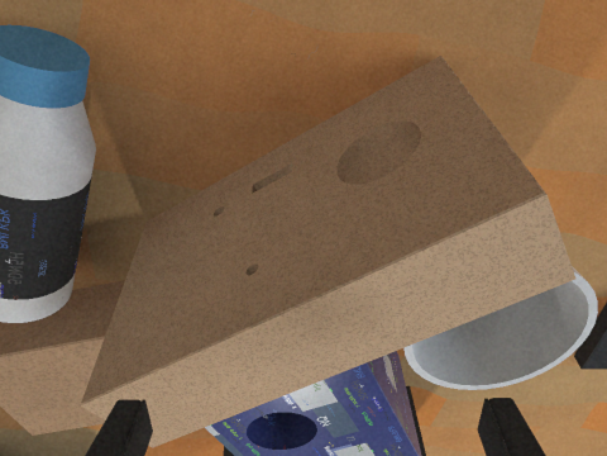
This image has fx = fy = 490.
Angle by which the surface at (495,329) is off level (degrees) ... 82
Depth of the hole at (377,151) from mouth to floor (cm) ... 0.6
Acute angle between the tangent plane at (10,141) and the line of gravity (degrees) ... 70
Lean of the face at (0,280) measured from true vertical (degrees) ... 90
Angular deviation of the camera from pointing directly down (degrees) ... 38
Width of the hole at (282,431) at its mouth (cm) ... 3.2
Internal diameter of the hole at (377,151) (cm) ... 3.1
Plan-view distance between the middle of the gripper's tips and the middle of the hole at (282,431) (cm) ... 10.8
